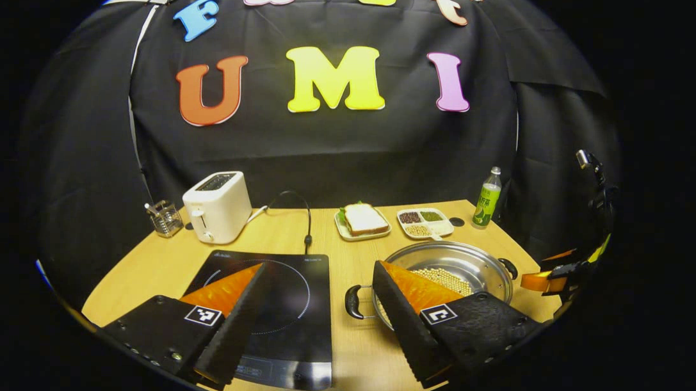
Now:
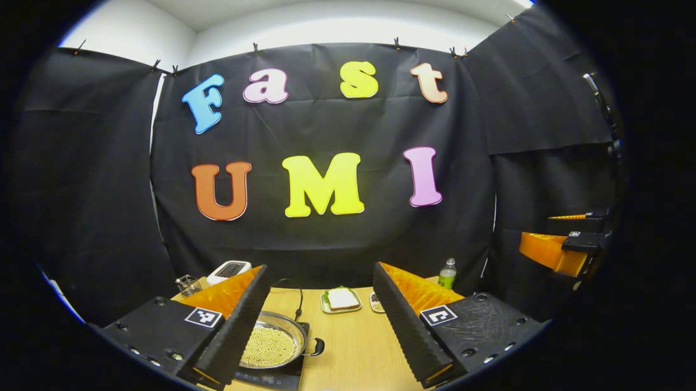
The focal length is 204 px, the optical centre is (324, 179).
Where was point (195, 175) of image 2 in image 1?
[180, 80]
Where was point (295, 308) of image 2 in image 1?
[302, 234]
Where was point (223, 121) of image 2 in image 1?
[217, 25]
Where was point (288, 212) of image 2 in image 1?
[292, 106]
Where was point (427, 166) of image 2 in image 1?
[453, 72]
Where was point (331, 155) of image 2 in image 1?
[346, 47]
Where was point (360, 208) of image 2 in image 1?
[380, 104]
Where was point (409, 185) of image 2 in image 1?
[435, 87]
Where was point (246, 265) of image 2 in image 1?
[236, 175]
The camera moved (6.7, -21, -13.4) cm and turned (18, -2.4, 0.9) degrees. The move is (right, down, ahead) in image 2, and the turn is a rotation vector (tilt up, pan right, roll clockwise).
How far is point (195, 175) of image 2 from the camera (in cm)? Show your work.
Same point in image 1: (180, 80)
Lens distortion: too large to triangulate
Depth by eye ≈ 81.8 cm
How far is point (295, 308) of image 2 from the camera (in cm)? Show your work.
Same point in image 1: (302, 234)
Lens distortion: too large to triangulate
Depth by eye ≈ 61.3 cm
